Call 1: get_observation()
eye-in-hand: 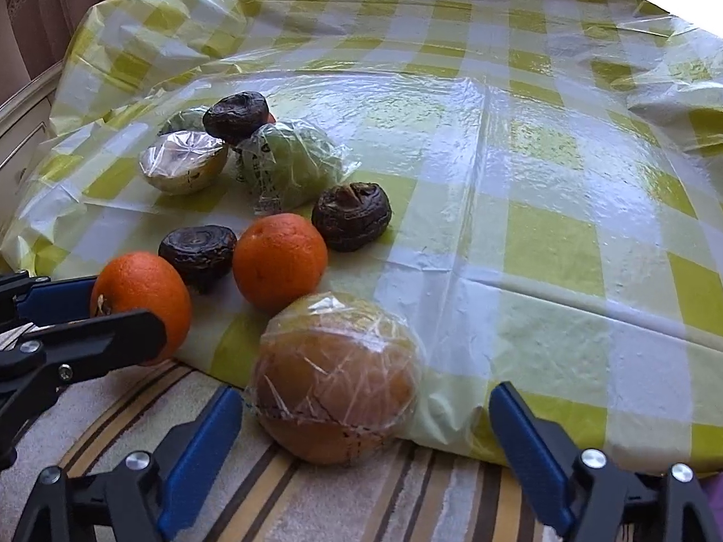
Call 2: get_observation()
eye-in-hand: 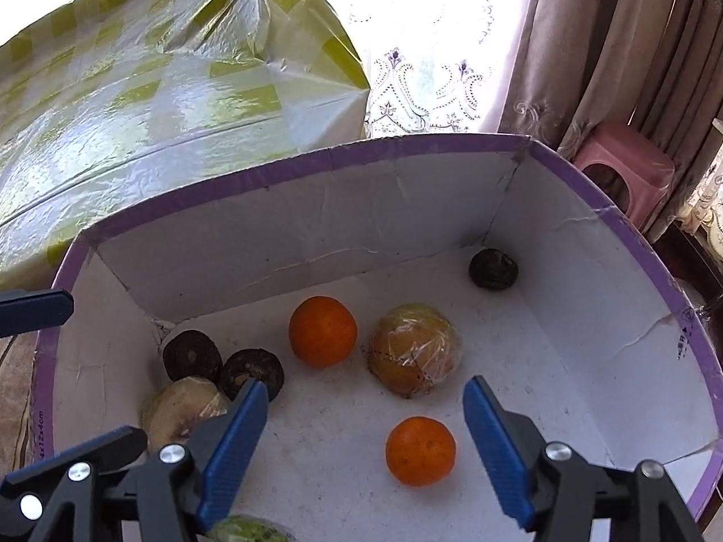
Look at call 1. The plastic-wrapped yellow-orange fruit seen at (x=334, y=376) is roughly 2.1 in across.
